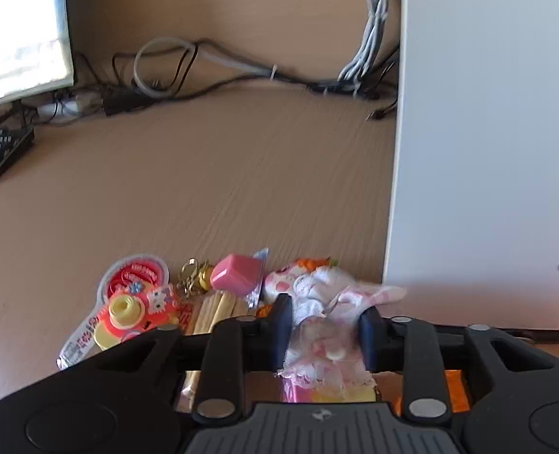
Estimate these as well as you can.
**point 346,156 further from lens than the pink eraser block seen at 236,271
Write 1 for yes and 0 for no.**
1

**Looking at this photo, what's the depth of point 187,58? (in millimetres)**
592 mm from the camera.

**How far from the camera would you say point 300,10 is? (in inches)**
Looks like 19.2 in.

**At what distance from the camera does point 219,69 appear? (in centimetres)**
About 58.9 cm from the camera.

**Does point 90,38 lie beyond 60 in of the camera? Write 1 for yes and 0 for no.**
0

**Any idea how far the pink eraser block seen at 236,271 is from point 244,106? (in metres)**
Best guess: 0.377 m.

